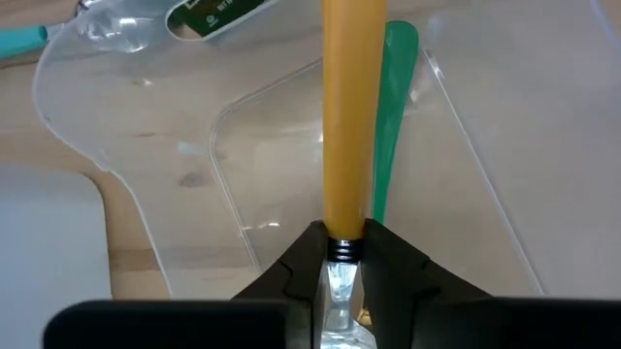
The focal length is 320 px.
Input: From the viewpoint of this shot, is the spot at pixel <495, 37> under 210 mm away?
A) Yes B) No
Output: A) Yes
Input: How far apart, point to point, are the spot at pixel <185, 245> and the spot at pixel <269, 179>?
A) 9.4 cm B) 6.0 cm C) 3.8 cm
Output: B) 6.0 cm
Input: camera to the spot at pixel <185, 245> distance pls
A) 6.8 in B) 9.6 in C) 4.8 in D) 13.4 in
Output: A) 6.8 in
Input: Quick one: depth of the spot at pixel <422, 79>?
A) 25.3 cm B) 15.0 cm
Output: B) 15.0 cm
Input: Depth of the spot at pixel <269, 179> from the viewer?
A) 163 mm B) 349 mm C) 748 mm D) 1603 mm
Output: A) 163 mm
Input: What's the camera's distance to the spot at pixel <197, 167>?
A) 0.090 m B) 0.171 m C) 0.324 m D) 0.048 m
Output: B) 0.171 m
